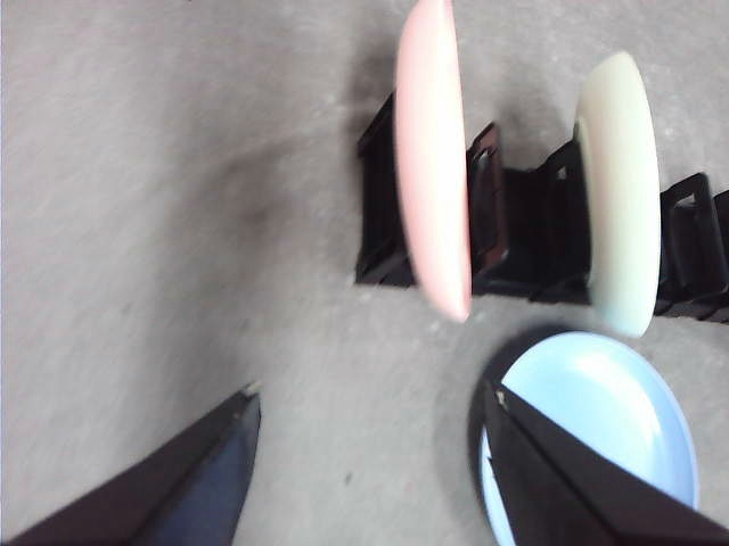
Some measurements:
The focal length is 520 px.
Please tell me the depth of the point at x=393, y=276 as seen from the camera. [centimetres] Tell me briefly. Roughly 37.7 cm from the viewpoint.
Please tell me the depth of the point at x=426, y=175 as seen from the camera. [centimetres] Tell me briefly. Roughly 26.5 cm from the viewpoint.
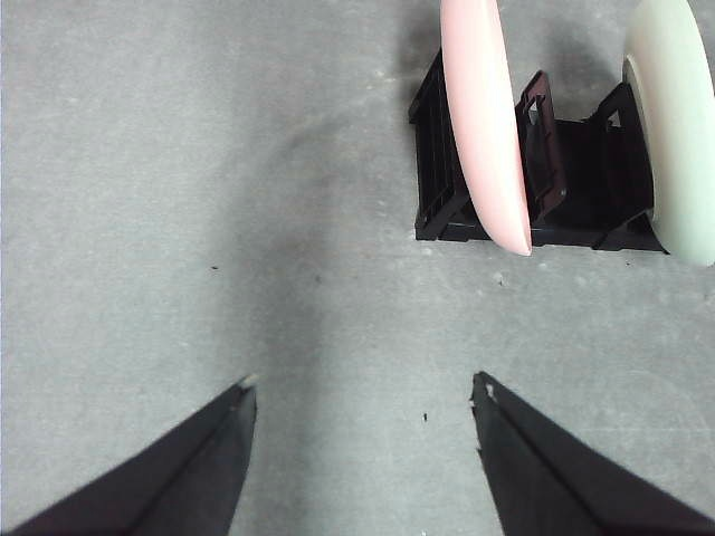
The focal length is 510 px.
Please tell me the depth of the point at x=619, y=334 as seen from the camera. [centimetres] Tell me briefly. Roughly 40.5 cm from the viewpoint.
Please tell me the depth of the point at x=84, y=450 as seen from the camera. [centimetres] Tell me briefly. Roughly 30.5 cm from the viewpoint.
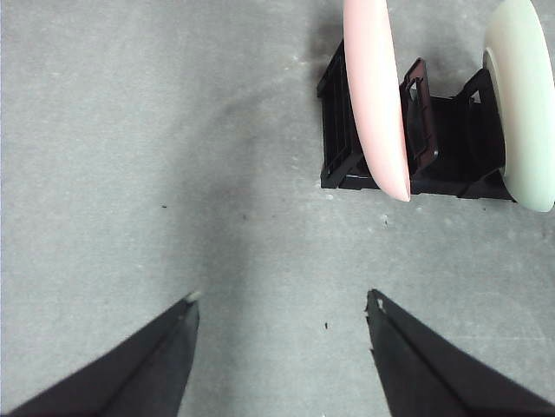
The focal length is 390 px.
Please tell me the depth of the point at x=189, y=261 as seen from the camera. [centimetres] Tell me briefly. Roughly 34.5 cm from the viewpoint.
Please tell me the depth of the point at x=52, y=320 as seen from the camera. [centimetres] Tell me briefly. Roughly 30.8 cm from the viewpoint.
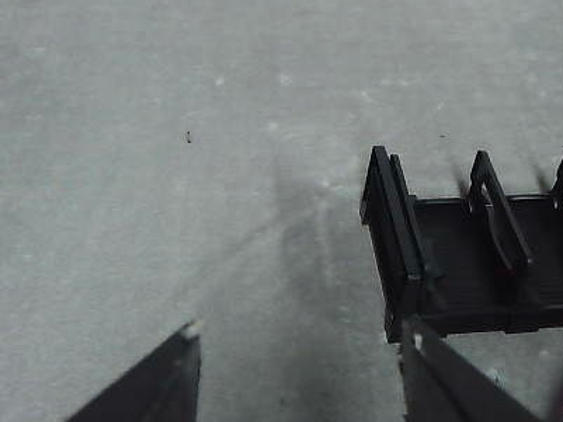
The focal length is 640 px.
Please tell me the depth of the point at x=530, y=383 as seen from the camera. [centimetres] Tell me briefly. Roughly 43.0 cm from the viewpoint.
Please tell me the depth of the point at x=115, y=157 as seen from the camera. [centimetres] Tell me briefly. Roughly 55.6 cm from the viewpoint.
